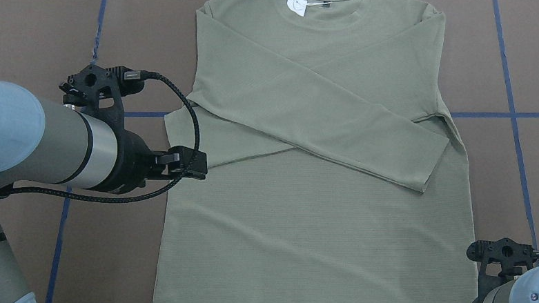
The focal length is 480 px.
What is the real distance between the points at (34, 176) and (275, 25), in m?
0.644
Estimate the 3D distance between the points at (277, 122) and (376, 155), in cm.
18.9
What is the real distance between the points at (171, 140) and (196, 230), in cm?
17.3
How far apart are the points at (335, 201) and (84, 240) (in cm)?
43.0
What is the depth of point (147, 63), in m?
0.935
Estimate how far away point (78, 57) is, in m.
0.935
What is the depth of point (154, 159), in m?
0.561
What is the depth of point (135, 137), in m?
0.539
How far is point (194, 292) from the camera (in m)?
0.782
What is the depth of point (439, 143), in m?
0.874
